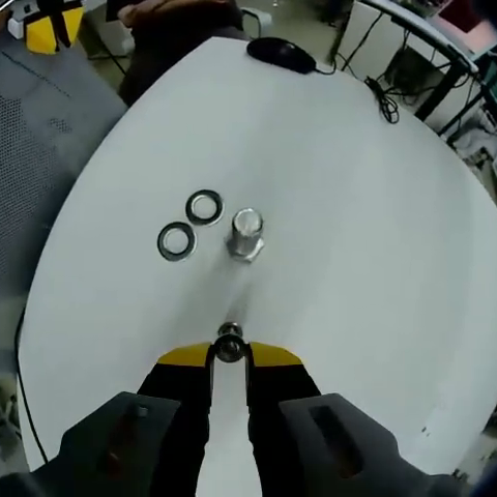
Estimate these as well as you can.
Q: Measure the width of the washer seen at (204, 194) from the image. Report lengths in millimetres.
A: 34mm
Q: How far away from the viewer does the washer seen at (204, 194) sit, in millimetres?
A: 201mm
